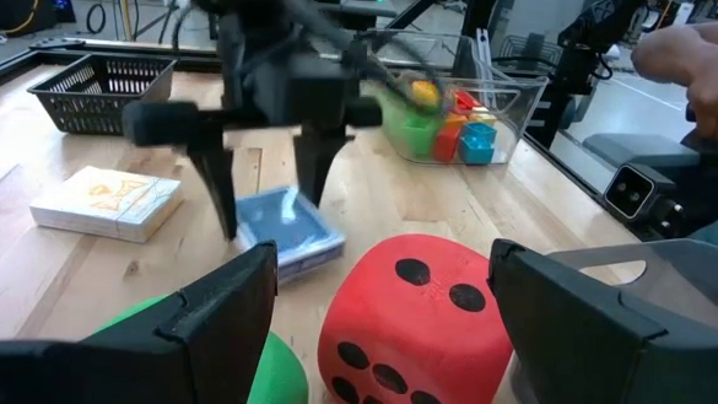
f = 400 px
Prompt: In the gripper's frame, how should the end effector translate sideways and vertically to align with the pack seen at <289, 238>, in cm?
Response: 5.5 cm left / 7.6 cm down

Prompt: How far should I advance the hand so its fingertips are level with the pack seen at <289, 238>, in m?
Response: ~0.157 m

